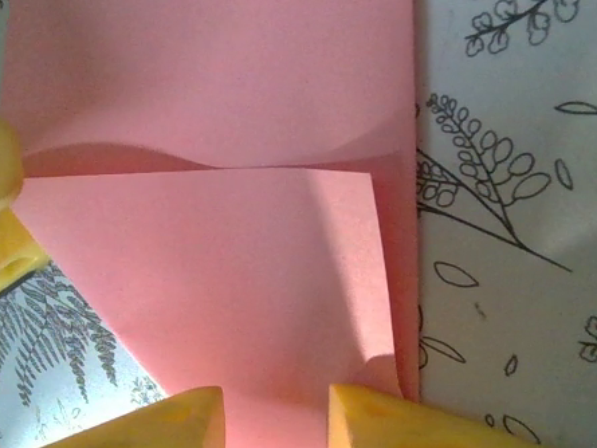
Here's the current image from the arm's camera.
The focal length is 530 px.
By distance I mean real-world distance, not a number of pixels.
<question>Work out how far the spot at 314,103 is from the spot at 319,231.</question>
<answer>2.1 cm.</answer>
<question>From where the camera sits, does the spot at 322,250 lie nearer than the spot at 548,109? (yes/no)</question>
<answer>No.</answer>
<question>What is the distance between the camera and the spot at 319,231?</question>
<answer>8.6 cm.</answer>
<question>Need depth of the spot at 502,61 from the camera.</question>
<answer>6.7 cm.</answer>
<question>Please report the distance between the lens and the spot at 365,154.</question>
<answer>8.1 cm.</answer>
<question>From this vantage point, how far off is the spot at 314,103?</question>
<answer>8.4 cm.</answer>
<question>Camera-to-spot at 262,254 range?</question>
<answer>9.4 cm.</answer>
